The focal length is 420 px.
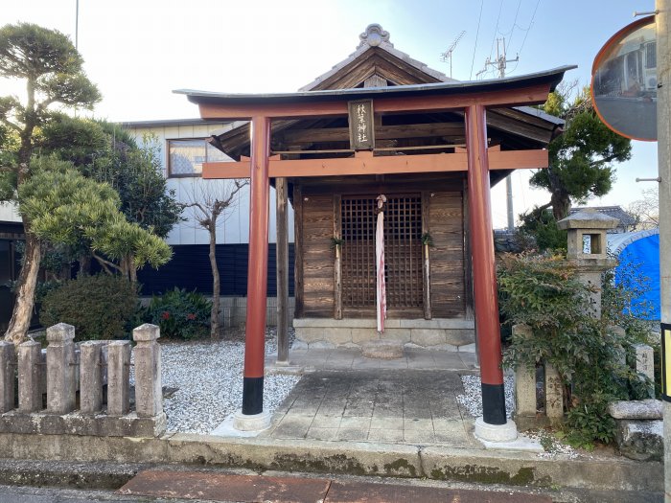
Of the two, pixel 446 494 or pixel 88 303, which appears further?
pixel 88 303

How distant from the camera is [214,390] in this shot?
6137mm

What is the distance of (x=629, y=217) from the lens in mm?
20219

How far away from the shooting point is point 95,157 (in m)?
9.98

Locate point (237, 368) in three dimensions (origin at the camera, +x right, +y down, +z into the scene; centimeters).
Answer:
(-173, 206, 736)

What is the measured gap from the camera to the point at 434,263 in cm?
856

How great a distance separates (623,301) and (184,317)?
28.3 feet

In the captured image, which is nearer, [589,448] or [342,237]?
[589,448]

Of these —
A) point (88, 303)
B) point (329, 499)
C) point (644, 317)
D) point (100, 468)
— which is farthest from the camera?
point (88, 303)

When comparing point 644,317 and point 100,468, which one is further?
point 644,317

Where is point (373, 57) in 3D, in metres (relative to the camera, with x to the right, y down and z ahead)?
(0.62, -3.21, 6.90)

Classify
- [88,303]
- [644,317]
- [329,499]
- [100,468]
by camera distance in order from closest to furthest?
[329,499] < [100,468] < [644,317] < [88,303]

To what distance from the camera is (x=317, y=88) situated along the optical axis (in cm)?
687

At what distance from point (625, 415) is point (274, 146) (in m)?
6.36

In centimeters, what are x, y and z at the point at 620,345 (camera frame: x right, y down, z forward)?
(287, 95, 422)

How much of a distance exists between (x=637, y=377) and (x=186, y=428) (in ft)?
15.6

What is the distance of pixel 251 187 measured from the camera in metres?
4.91

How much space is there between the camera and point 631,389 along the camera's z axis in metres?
4.23

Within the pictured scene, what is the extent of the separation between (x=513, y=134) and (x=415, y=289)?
350cm

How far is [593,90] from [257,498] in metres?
4.33

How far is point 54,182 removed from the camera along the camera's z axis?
636 cm

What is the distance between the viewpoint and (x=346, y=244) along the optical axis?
8836 millimetres

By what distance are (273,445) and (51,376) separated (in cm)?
257
